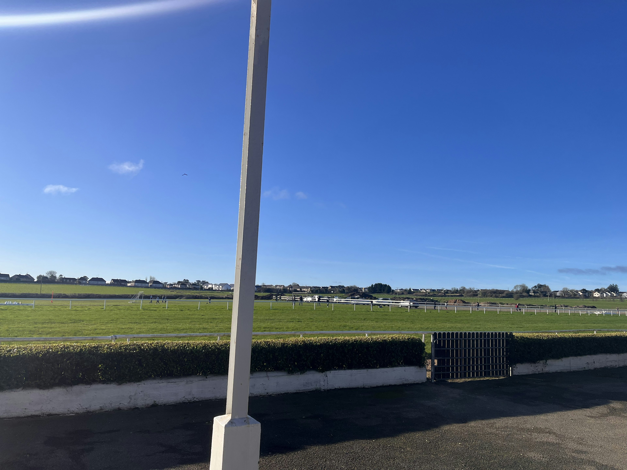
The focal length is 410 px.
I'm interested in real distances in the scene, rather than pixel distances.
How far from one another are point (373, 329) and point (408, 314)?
1443 centimetres

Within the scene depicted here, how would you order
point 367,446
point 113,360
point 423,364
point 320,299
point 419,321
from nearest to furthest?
point 367,446, point 113,360, point 423,364, point 419,321, point 320,299

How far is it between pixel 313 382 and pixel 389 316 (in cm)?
2286

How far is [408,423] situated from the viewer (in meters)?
6.79

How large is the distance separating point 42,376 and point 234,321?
5411 millimetres

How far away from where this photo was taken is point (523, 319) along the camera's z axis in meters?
31.3

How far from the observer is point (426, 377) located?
10.2 metres

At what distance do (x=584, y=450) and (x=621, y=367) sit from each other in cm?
963

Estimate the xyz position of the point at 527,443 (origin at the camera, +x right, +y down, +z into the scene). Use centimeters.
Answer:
(315, 308, 596)

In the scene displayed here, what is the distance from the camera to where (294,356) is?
870 centimetres

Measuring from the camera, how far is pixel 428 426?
6652 millimetres

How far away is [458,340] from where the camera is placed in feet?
34.9

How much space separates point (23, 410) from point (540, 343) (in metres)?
12.4

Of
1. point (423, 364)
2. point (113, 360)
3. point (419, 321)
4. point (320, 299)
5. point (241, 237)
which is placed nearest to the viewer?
point (241, 237)

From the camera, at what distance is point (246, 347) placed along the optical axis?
322cm

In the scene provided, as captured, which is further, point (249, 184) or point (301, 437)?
point (301, 437)

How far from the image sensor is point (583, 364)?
12508 millimetres

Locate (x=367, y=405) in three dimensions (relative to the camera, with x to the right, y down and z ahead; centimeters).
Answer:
(105, 328, 779)

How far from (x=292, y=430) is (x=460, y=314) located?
32.5 meters

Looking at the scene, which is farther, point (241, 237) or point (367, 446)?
point (367, 446)

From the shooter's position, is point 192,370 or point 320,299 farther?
point 320,299

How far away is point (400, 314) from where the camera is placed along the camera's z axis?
33438mm

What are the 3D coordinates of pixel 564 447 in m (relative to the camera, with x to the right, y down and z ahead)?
(3.63, 3.07, 5.87)
